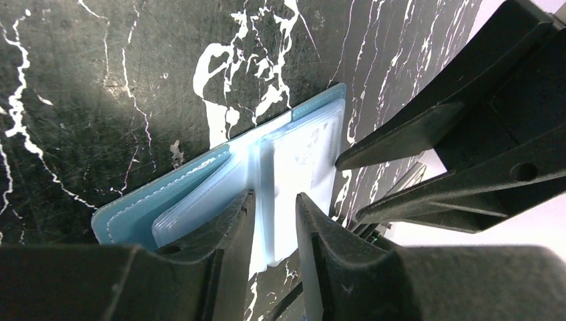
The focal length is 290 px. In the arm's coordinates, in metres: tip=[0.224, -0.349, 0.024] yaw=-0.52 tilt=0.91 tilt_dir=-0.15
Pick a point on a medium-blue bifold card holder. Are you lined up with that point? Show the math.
Medium-blue bifold card holder: at (275, 160)
Going straight down, the gripper lands at: (262, 192)
Offset right in the picture ≈ 0.008 m
Offset up in the picture ≈ 0.017 m
Picture right, in the arm's axes = (cos(yaw), sin(yaw)) = (cos(-0.52), sin(-0.52)) = (0.868, -0.497)
Picture up, in the arm's axes = (-sin(yaw), cos(yaw)) = (0.497, 0.868)
Move = offset right × picture right + offset up × picture up = 0.008 × (0.868, -0.497) + 0.017 × (0.497, 0.868) = (0.015, 0.011) m
Goal = tip + move = (0.224, -0.349) + (0.015, 0.011) = (0.239, -0.338) m
Length of the move = √(0.015² + 0.011²) = 0.019 m
Lined up (within 0.02 m)? 0.019 < 0.02, so yes
